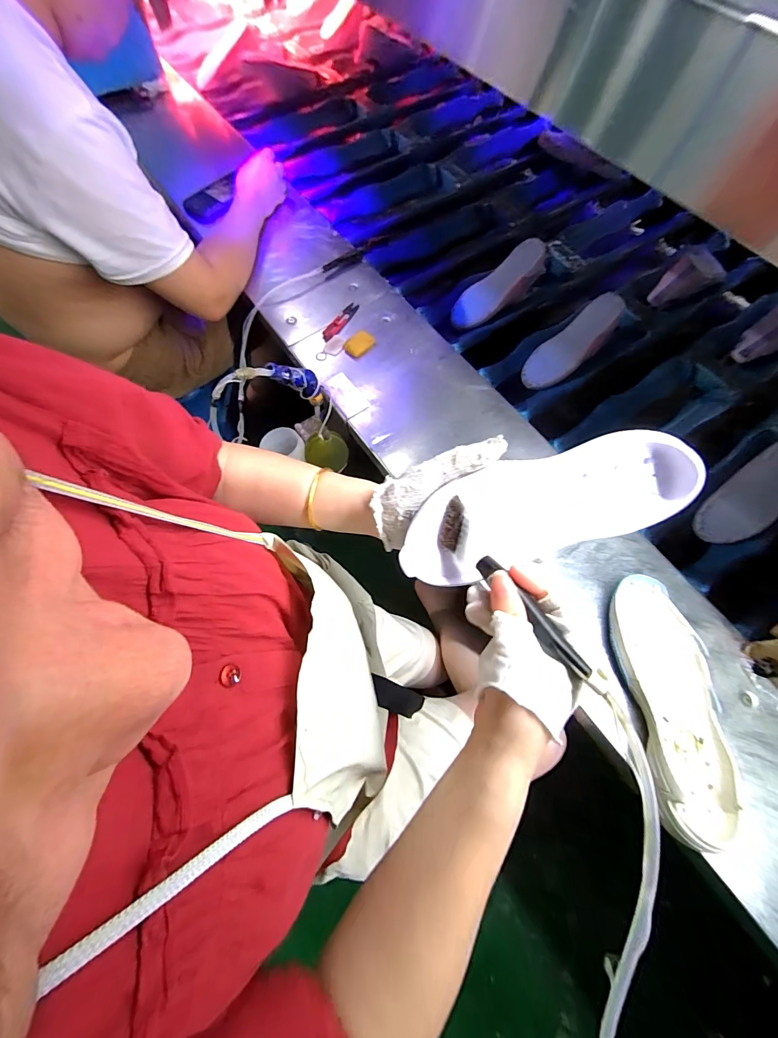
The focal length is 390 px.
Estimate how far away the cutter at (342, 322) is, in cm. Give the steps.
Edges: (357, 304), (323, 340)
Physical size parallel to the image plane ≈ 9.1 cm
Size in the image = sqrt((357 - 323)^2 + (340 - 304)^2) = 50 px
Distance = focal length * physical size / size in the image = 390 * 9.1 / 50 = 71.0 cm
